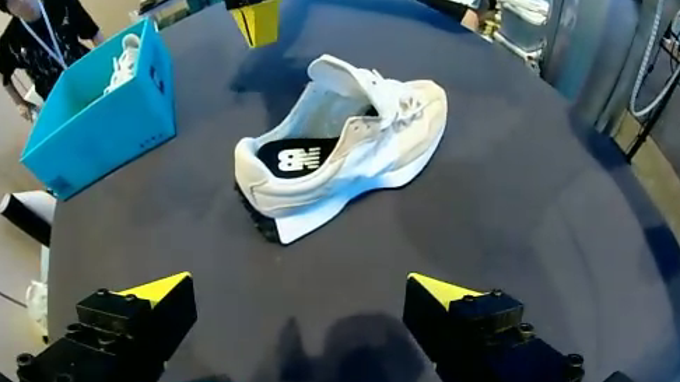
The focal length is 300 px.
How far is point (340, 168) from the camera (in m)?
0.280
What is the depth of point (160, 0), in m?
1.460
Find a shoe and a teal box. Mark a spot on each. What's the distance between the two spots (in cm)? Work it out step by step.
Shoe: pixel (358, 132), depth ~ 27.3 cm
Teal box: pixel (88, 132), depth ~ 40.7 cm
Offset in the image plane ~ 41.6 cm
Depth offset = 40.7 - 27.3 = 13.4 cm
Distance = sqrt(offset in the image plane**2 + depth offset**2) = sqrt(41.6**2 + 13.4**2) = 43.7 cm
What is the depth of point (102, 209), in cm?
43.0
